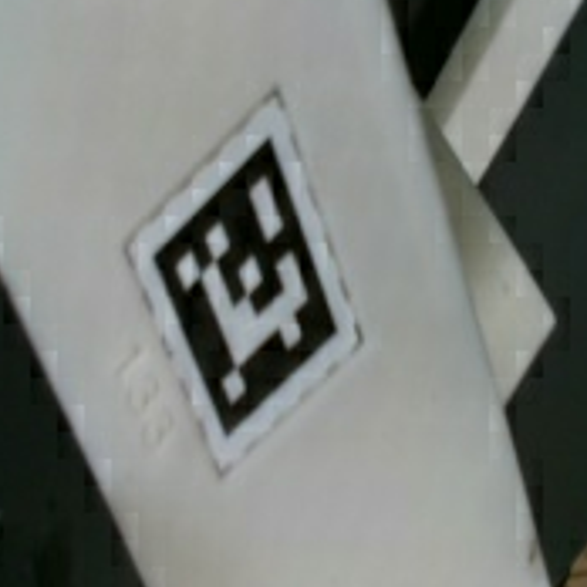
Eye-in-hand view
### Given 15 cm, is the spot at (416, 561) nearer the camera than that?
(A) Yes
(B) No
(A) Yes

### Could you figure out which of the spot at (575, 258) and the spot at (291, 261) is farther away?
(A) the spot at (575, 258)
(B) the spot at (291, 261)
(A) the spot at (575, 258)

### Out of the spot at (558, 477) and the spot at (372, 136), which is closer in?
(A) the spot at (558, 477)
(B) the spot at (372, 136)
(B) the spot at (372, 136)

### How far does the camera sit from the spot at (163, 581)?
(A) 2.8 cm
(B) 4.9 cm
(C) 15.4 cm
(D) 8.7 cm
(D) 8.7 cm

### What distance separates the spot at (295, 119) from the camera?
(A) 7.2 cm
(B) 10.7 cm
(A) 7.2 cm

### How far from the spot at (295, 119) is the spot at (416, 561)?
(A) 2.8 cm
(B) 4.5 cm
(B) 4.5 cm

